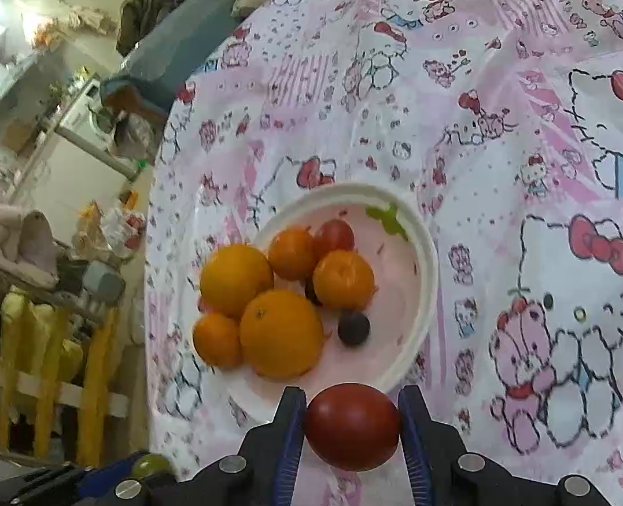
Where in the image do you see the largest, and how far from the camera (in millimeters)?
(281, 334), 232 millimeters

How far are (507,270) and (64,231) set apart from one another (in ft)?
8.273

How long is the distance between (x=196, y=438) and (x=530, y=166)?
0.344m

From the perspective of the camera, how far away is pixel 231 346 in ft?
0.837

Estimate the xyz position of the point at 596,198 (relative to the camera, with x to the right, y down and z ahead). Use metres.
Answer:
(0.176, -0.043, 0.171)

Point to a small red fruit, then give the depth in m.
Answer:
(334, 234), 0.274 m

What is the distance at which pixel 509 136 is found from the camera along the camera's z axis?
235 millimetres

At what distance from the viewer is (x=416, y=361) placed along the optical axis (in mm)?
208

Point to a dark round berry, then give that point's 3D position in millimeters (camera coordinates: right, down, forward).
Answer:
(353, 328), at (28, 51, 236)

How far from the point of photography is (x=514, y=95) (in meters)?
0.249

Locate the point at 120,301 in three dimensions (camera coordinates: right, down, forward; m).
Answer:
(-1.032, 0.221, 1.708)

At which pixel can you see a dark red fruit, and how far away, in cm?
(353, 427), 9.8 cm

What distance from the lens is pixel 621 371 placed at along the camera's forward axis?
0.429 feet

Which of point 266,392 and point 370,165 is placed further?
point 370,165

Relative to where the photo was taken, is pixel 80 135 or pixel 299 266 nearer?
pixel 299 266

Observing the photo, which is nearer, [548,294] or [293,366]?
[548,294]

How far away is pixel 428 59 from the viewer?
1.094ft

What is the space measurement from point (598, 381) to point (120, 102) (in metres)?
0.619

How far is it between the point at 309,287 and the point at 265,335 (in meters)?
0.060

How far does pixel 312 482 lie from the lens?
0.686ft

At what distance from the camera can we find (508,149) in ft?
0.762
